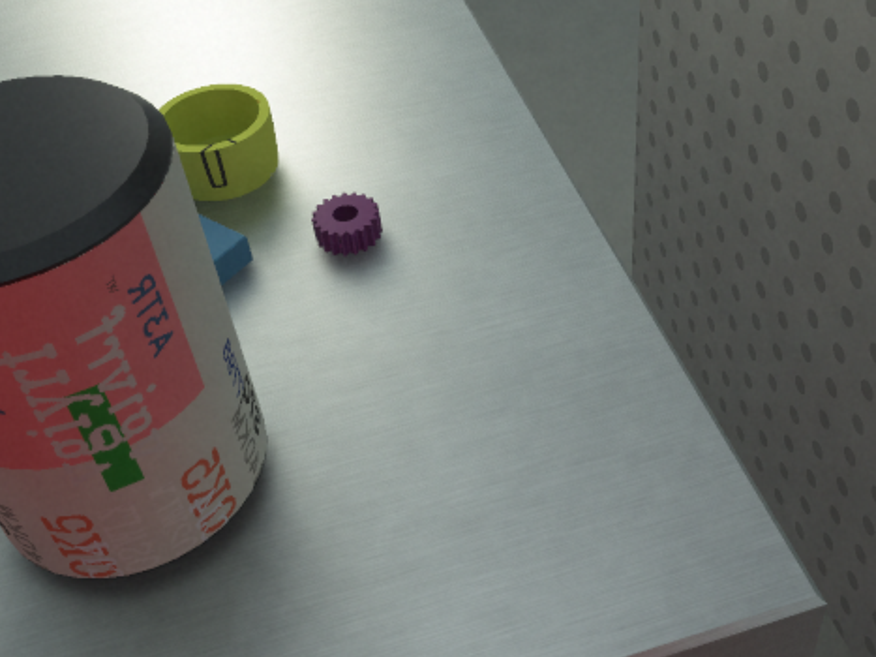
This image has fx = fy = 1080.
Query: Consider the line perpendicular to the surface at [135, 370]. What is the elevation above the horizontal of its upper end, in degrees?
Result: 0 deg
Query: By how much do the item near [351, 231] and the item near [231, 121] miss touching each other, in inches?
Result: 1.3 in
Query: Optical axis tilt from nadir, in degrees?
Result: 45 deg
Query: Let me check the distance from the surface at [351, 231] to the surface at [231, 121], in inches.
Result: 3.5 in
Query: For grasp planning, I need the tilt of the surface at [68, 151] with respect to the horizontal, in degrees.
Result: 0 deg
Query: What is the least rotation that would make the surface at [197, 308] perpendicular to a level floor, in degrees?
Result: 0 deg
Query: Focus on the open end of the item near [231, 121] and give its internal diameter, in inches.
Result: 1.4 in
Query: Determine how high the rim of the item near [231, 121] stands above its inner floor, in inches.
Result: 0.8 in
